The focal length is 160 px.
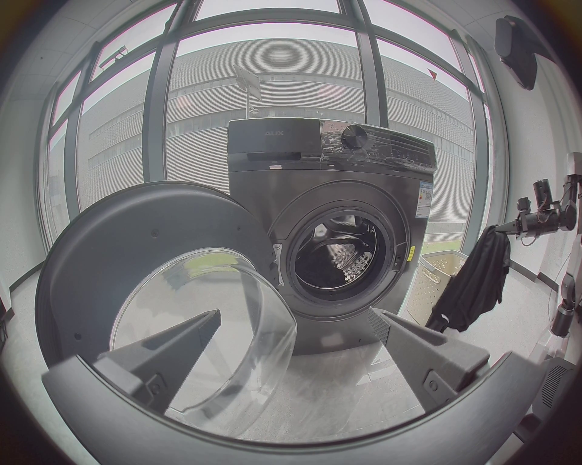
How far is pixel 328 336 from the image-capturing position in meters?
0.528

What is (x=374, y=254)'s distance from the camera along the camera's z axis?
20.02 inches

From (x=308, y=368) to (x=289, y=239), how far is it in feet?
1.819

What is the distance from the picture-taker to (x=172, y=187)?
0.150m

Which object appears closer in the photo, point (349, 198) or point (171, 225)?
point (171, 225)

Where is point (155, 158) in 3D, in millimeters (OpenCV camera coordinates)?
(-900, -492, 784)

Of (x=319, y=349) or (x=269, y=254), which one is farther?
(x=319, y=349)

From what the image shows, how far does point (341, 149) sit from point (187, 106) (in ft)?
3.950

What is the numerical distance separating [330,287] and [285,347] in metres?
0.328

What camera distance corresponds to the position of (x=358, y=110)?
34.34 inches

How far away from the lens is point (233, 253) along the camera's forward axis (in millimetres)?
241

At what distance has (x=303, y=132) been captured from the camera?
315 millimetres

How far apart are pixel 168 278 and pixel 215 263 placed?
6.5 centimetres

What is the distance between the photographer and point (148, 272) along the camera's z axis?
123mm

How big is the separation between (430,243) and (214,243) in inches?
69.58

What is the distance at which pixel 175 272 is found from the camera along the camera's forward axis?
0.151m

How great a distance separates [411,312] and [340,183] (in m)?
0.887

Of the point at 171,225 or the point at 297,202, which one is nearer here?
the point at 171,225

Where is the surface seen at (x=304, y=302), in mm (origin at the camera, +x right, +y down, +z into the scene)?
(46, 223, 473)

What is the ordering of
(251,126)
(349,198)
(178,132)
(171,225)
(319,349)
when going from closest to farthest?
(171,225), (251,126), (349,198), (319,349), (178,132)

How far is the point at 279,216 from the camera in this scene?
0.378 meters

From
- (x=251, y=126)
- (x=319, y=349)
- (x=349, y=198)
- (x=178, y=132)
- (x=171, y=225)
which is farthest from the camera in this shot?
(x=178, y=132)

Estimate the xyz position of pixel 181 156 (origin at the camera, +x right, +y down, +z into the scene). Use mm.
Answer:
(-765, -534, 907)
